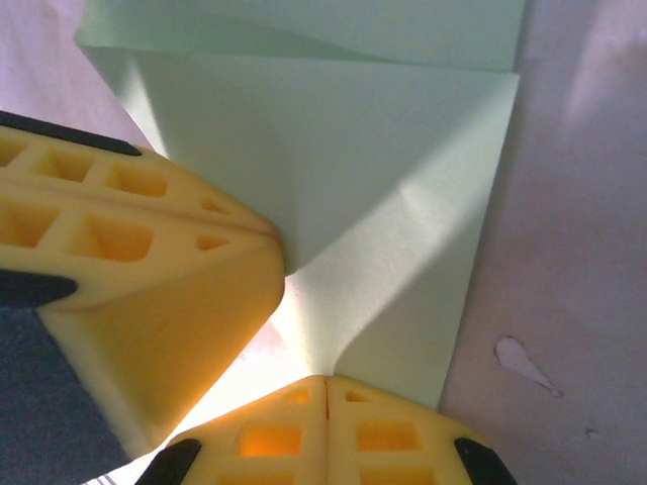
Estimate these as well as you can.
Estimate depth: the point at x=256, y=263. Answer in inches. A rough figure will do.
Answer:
3
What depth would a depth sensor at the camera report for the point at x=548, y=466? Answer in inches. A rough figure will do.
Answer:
3
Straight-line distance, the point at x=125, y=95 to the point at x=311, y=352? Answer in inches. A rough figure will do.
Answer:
3
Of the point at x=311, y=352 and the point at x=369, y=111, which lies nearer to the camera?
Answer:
point at x=369, y=111
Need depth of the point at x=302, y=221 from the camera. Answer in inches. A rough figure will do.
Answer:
3
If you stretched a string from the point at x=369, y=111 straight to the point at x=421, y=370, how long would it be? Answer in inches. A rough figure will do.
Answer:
2
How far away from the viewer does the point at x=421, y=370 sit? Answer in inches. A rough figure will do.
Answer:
3
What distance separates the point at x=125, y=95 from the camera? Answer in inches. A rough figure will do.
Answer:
4
